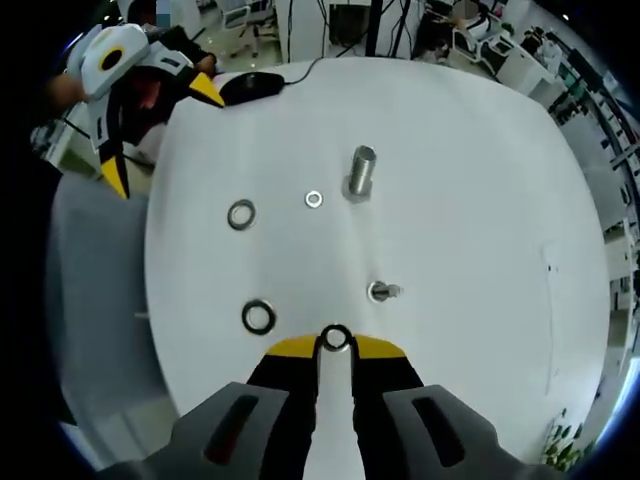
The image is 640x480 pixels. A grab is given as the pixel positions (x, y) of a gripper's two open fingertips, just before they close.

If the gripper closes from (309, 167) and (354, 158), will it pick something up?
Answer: No

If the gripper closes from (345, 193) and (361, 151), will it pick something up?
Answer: Yes

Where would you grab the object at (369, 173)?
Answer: [[339, 181], [383, 172]]

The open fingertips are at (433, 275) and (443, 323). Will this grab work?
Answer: No

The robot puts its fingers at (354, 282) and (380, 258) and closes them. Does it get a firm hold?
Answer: No

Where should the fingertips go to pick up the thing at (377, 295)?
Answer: [[371, 305], [399, 283]]

